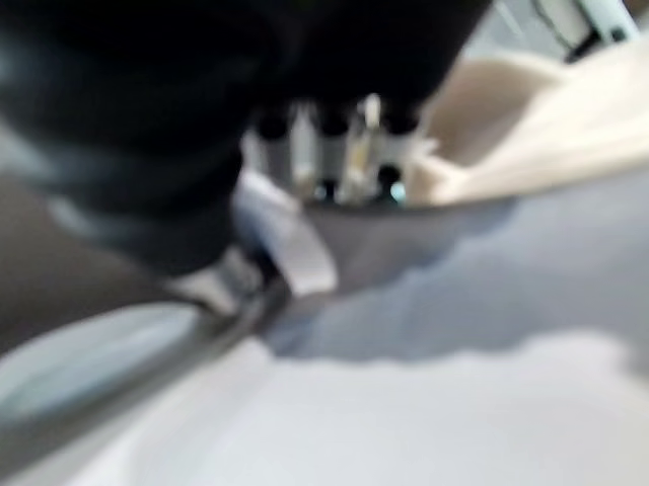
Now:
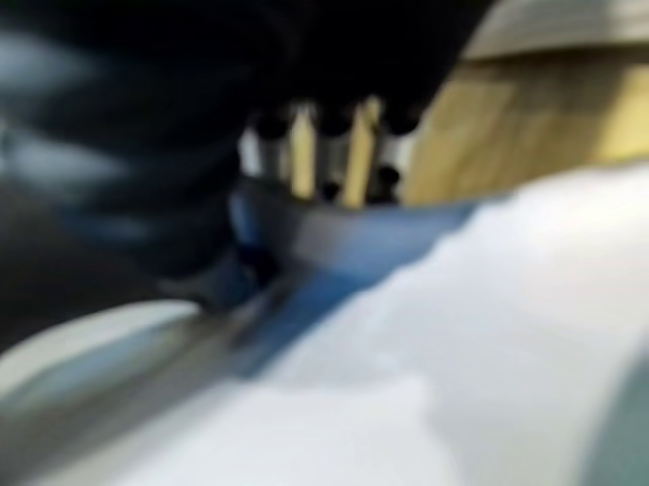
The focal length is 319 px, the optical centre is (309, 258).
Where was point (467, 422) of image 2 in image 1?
out of view
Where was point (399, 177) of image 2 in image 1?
on the gripper
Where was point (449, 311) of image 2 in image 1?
out of view
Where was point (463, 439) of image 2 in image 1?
out of view
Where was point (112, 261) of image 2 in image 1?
on the gripper
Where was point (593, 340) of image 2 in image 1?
out of view
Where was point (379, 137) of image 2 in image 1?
on the gripper
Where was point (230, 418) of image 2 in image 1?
out of view
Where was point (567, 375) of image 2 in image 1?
out of view
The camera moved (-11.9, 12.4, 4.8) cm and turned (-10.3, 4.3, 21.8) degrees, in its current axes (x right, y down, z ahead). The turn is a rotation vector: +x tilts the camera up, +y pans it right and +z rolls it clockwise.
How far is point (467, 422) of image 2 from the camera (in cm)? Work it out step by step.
Match in image 1: out of view, so can't triangulate
Depth by eye ≈ 6.9 cm
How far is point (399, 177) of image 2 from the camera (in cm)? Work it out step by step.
Match in image 1: it moves with the camera, so can't triangulate
Depth by eye ≈ 11.7 cm
